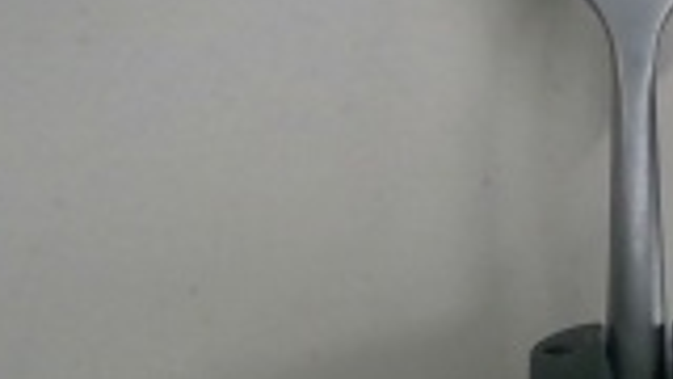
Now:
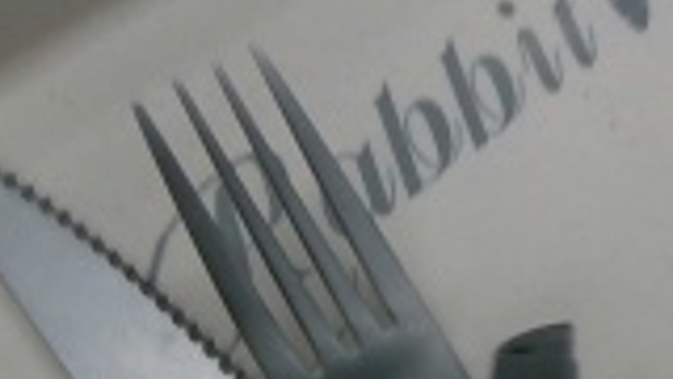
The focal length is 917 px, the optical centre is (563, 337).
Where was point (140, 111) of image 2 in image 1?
out of view
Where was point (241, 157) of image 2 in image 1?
out of view
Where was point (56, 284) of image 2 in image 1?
out of view
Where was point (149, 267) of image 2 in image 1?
out of view
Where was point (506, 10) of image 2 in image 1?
out of view
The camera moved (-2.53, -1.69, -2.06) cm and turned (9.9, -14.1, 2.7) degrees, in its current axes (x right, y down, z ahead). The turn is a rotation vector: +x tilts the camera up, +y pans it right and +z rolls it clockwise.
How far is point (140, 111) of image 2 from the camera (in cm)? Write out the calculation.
Same point in image 1: out of view, so can't triangulate
Estimated depth: about 13.5 cm
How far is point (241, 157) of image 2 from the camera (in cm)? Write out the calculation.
Same point in image 1: out of view, so can't triangulate
Estimated depth: about 13.6 cm
